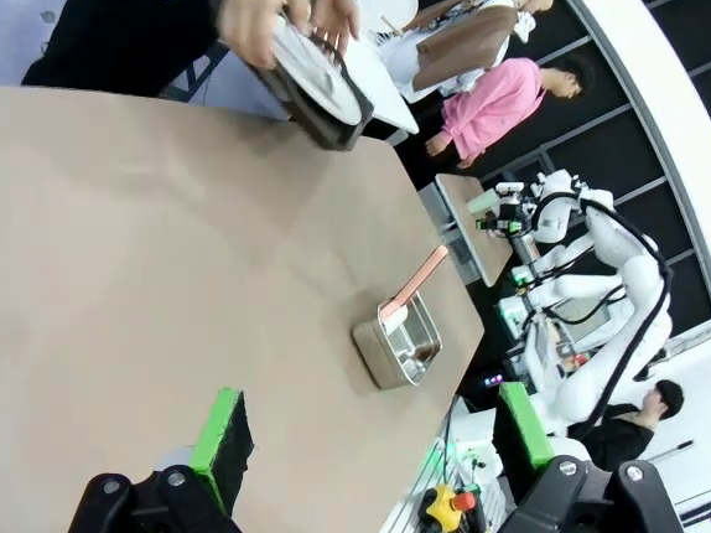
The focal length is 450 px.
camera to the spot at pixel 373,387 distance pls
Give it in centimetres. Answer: 62.5 cm
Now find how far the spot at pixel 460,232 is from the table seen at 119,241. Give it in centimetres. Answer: 180.4 cm
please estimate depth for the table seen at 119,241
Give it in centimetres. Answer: 37.7 cm
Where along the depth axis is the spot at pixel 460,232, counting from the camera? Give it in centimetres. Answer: 203.4 cm
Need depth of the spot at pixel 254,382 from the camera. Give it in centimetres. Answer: 44.6 cm
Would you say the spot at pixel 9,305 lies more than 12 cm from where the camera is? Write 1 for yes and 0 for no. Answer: 1
